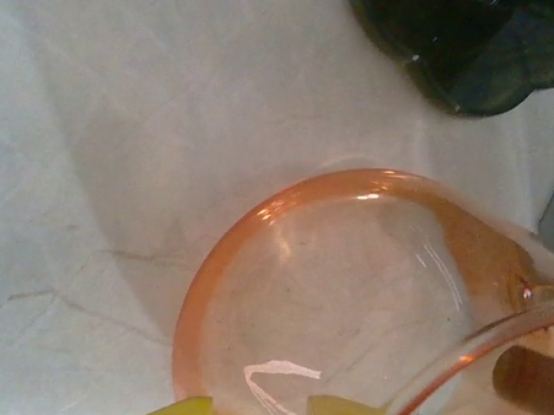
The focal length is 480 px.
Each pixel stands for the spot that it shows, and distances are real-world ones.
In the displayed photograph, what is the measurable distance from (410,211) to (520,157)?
0.172ft

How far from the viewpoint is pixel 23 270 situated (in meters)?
0.117

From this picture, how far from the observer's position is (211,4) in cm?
12.9

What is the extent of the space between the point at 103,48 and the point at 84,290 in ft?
0.201

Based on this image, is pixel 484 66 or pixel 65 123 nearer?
pixel 65 123

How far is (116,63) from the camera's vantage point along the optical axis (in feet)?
0.398

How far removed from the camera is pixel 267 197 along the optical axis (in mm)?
140

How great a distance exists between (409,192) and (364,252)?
0.91 inches

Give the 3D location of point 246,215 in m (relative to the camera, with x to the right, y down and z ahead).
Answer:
(-0.009, 0.002, 0.138)

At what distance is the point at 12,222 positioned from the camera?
0.116 meters

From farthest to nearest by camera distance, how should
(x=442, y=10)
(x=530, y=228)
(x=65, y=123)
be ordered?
(x=530, y=228) → (x=442, y=10) → (x=65, y=123)

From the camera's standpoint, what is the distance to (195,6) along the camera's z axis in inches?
5.01

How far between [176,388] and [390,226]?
0.081 metres

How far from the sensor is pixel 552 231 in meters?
0.178

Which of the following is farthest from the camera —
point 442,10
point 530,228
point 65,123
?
point 530,228

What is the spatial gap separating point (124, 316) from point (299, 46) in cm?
8.9

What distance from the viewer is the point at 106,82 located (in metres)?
0.121

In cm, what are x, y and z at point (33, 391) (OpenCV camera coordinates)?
(-6.4, 4.8, 12.0)

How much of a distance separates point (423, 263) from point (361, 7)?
0.263ft

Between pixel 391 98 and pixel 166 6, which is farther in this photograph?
pixel 391 98

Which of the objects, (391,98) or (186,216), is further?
(391,98)

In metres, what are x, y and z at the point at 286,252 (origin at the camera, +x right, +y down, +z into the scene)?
(0.003, 0.014, 0.145)

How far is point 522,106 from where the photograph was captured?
0.565 feet
